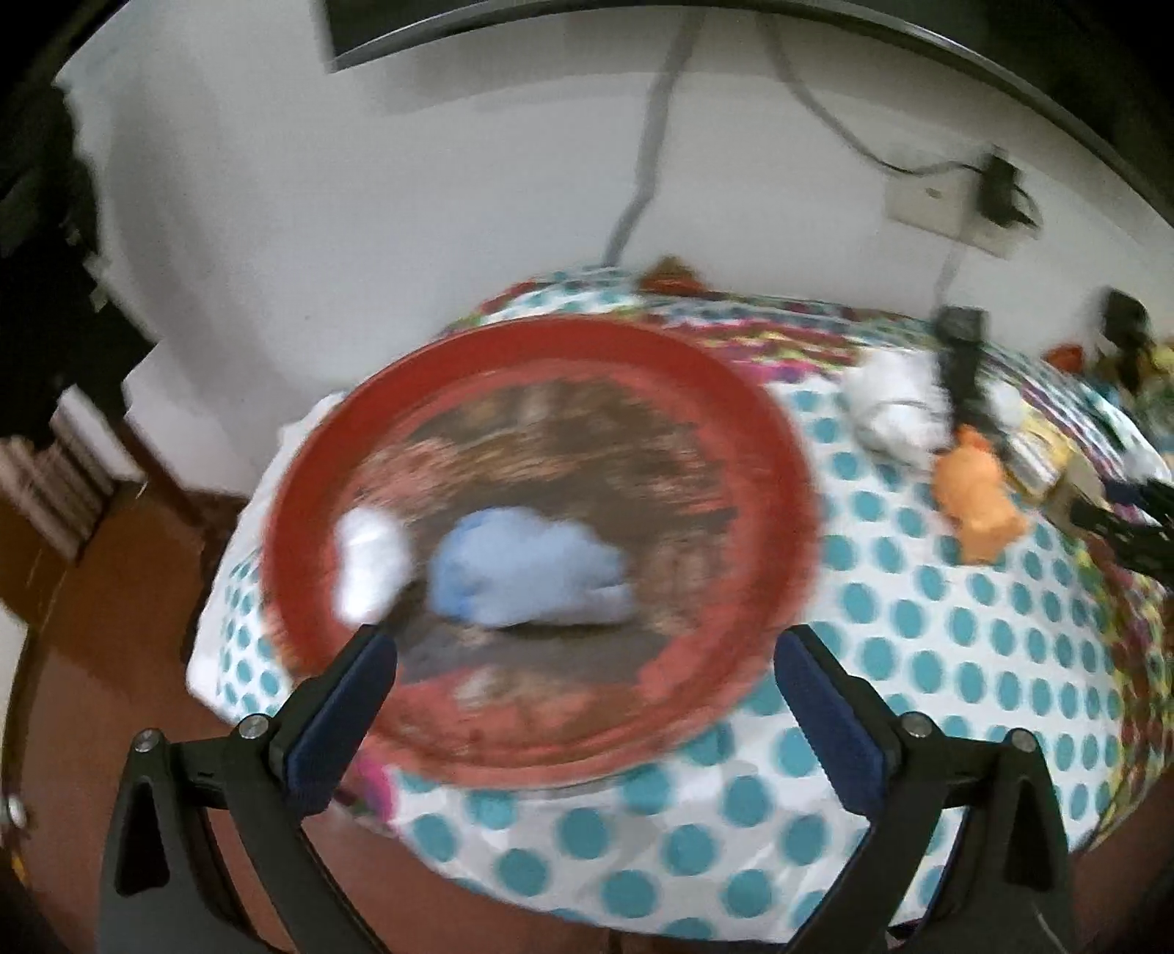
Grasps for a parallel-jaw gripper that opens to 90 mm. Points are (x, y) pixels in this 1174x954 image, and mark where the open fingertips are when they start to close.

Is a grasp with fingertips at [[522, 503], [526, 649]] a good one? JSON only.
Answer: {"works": true}

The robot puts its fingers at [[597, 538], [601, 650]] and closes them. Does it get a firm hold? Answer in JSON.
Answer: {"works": true}

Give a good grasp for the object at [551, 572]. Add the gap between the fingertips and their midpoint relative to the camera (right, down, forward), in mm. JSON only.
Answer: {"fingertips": [[520, 647], [536, 502]], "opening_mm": 85, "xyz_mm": [-28, 35, 224]}

